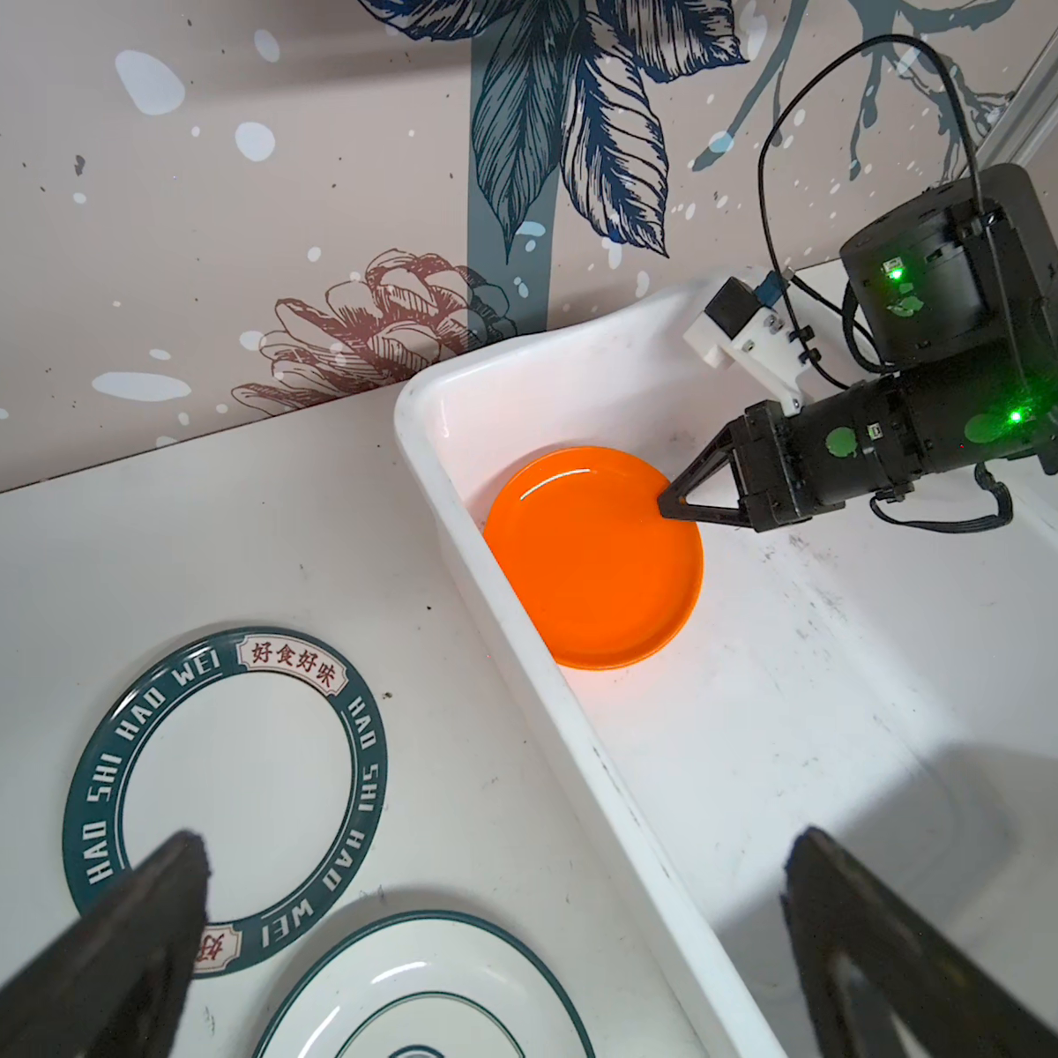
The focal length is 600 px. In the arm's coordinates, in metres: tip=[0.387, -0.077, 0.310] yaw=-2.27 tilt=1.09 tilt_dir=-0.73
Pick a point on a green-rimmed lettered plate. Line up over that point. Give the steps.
Green-rimmed lettered plate: at (223, 796)
Where the gripper would land: (457, 944)
Gap right in the image: about -0.145 m
Gap up in the image: about 0.071 m
Image right, in the arm's axes = (cos(yaw), sin(yaw)) = (cos(-2.27), sin(-2.27)) = (-0.644, -0.765)
Image up, in the arm's axes = (-sin(yaw), cos(yaw)) = (0.765, -0.644)
Move = gap right * image right + gap up * image up = -0.145 * (-0.644, -0.765) + 0.071 * (0.765, -0.644) = (0.148, 0.065) m
Target = tip + move = (0.387, -0.077) + (0.148, 0.065) = (0.535, -0.012) m
Distance to move = sqrt(0.148^2 + 0.065^2) = 0.162 m
Already lined up (within 0.02 m)? 0.162 >= 0.02, so no
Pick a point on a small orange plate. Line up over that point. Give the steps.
Small orange plate: at (596, 567)
Where the gripper would land: (457, 944)
Gap right in the image: about 0.092 m
Gap up in the image: about 0.206 m
Image right, in the arm's axes = (cos(yaw), sin(yaw)) = (cos(-2.27), sin(-2.27)) = (-0.644, -0.765)
Image up, in the arm's axes = (-sin(yaw), cos(yaw)) = (0.765, -0.644)
Move = gap right * image right + gap up * image up = 0.092 * (-0.644, -0.765) + 0.206 * (0.765, -0.644) = (0.098, -0.203) m
Target = tip + move = (0.387, -0.077) + (0.098, -0.203) = (0.485, -0.280) m
Distance to move = sqrt(0.098^2 + (-0.203)^2) = 0.225 m
Already lined up (within 0.02 m)? 0.225 >= 0.02, so no
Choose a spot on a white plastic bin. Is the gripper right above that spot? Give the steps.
White plastic bin: at (889, 733)
Where the gripper would land: (457, 944)
Gap right in the image: about 0.296 m
Gap up in the image: about 0.113 m
Image right, in the arm's axes = (cos(yaw), sin(yaw)) = (cos(-2.27), sin(-2.27)) = (-0.644, -0.765)
Image up, in the arm's axes = (-sin(yaw), cos(yaw)) = (0.765, -0.644)
Move = gap right * image right + gap up * image up = 0.296 * (-0.644, -0.765) + 0.113 * (0.765, -0.644) = (-0.104, -0.299) m
Target = tip + move = (0.387, -0.077) + (-0.104, -0.299) = (0.283, -0.376) m
Distance to move = sqrt((-0.104)^2 + (-0.299)^2) = 0.317 m
Lined up (within 0.02 m)? 0.317 >= 0.02, so no
